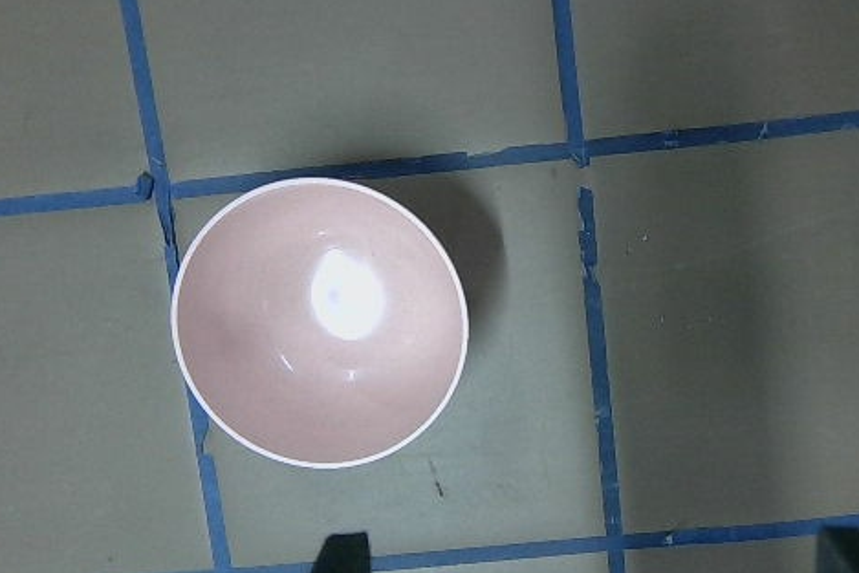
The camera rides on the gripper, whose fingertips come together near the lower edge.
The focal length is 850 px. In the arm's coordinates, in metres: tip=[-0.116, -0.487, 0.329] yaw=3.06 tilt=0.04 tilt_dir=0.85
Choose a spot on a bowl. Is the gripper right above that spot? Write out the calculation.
Bowl: pixel (321, 321)
Where the gripper would land: (560, 277)
Error right in the image ~ -0.138 m
Error up in the image ~ -0.023 m
Image right, in the arm's axes = (cos(yaw), sin(yaw)) = (cos(3.06), sin(3.06)) = (-0.997, 0.082)
Image up, in the arm's axes = (-sin(yaw), cos(yaw)) = (-0.082, -0.997)
Move = error right * image right + error up * image up = -0.138 * (-0.997, 0.082) + (-0.023) * (-0.082, -0.997) = (0.139, 0.012) m
New position = tip + move = (-0.116, -0.487) + (0.139, 0.012) = (0.023, -0.475) m
Distance to move = sqrt(0.139**2 + 0.012**2) = 0.140 m
Lined up (within 0.02 m)? 0.140 >= 0.02, so no
